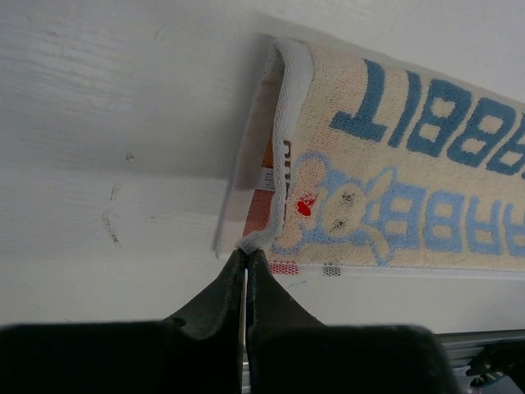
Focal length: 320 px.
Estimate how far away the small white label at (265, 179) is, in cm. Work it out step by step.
Real size ≈ 1.3 cm
Edges: (265, 167), (265, 190)
Size in the image = 190 − 167 = 23 px
Distance from the camera = focal length × real size ÷ size in the image = 320 × 1.3 ÷ 23 = 18.1 cm
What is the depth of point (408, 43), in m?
0.16
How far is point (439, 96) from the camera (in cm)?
17.6
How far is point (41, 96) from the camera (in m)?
0.13
